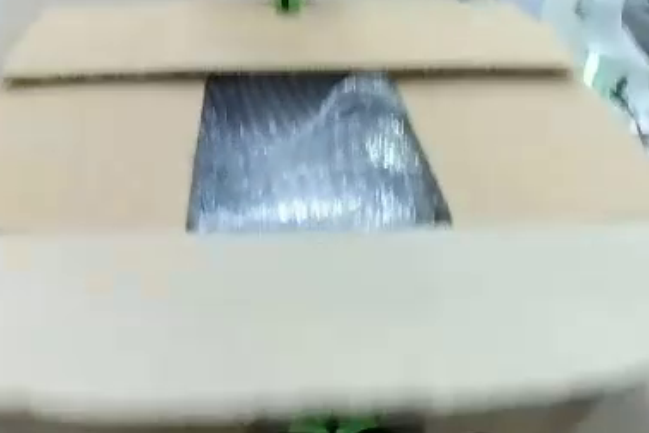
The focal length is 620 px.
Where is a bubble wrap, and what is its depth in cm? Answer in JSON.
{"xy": [321, 145], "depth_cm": 28.9}
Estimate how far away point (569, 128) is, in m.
0.30
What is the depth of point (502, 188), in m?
0.26
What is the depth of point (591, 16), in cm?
70.8
